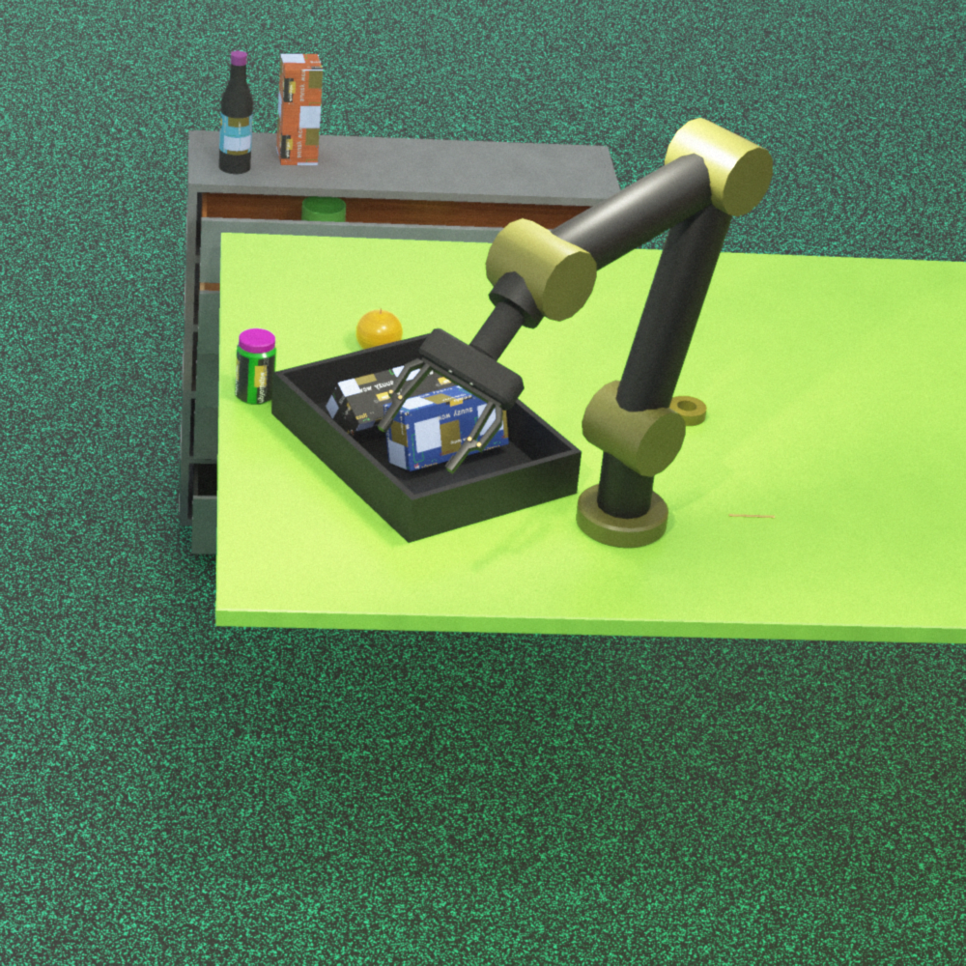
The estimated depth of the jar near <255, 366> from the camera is 4.13 m.
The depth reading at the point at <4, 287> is 6.17 m.
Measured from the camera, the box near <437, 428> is 4.02 m away.
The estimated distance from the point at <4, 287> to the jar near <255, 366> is 2.19 m.
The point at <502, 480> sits 3.93 m from the camera.
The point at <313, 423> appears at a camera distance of 4.04 m.
